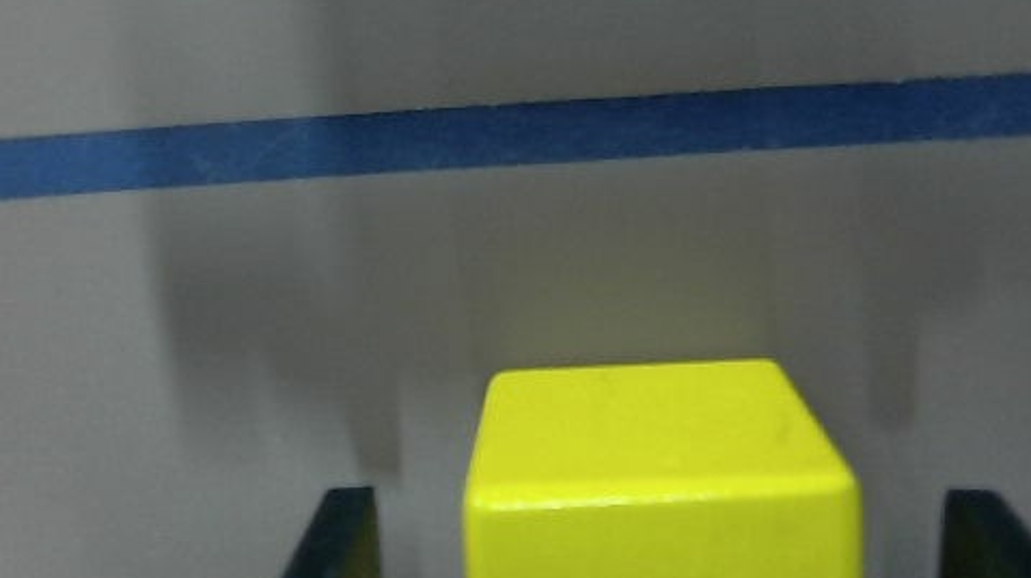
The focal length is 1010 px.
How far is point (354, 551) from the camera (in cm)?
12.6
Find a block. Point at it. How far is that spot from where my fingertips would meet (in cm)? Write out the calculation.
Where the fingertips would meet: at (642, 439), depth: about 15.9 cm
Block: at (665, 546), depth: about 12.8 cm
Forward = object depth - fingertip depth = 12.8 - 15.9 = -3.1 cm
Right of the fingertips: about 0.1 cm
Down from the fingertips: about 0.6 cm
Total distance = sqrt(forward^2 + right^2 + down^2) = sqrt((-3.1)^2 + 0.1^2 + 0.6^2) = 3.2 cm
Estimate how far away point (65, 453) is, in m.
0.180
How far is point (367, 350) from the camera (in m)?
0.177
